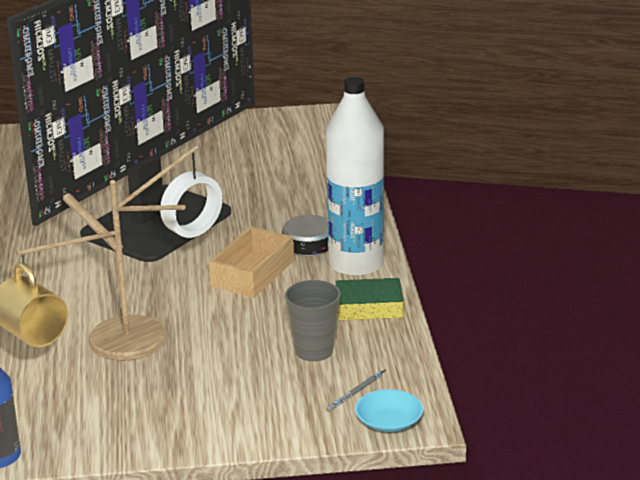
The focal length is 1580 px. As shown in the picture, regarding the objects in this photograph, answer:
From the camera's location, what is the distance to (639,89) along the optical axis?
453.3cm

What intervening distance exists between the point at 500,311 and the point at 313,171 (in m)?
1.455

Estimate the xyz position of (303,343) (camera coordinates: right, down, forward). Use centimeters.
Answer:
(-2.3, 14.7, 224.6)

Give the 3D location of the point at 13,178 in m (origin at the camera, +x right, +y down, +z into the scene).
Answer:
(-0.543, -0.109, 2.793)

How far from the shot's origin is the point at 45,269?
8.231 feet

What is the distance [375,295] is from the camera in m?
2.352

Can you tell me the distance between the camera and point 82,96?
7.839 feet

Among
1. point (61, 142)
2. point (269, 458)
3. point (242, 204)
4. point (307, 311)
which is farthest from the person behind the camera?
point (242, 204)

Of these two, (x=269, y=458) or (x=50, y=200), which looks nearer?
(x=269, y=458)

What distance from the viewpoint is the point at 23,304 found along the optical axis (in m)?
2.131

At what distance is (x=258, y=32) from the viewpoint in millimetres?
4685

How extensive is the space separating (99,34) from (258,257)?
17.12 inches

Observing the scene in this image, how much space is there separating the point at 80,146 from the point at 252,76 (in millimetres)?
427

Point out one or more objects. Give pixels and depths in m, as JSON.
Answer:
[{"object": "tray", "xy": [251, 261], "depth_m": 2.511}, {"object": "can", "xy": [308, 234], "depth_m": 2.519}]

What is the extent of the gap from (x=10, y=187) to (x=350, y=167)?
0.700 meters

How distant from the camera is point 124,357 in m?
2.267

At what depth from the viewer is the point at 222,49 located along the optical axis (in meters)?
2.641

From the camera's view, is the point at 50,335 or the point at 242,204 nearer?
the point at 50,335
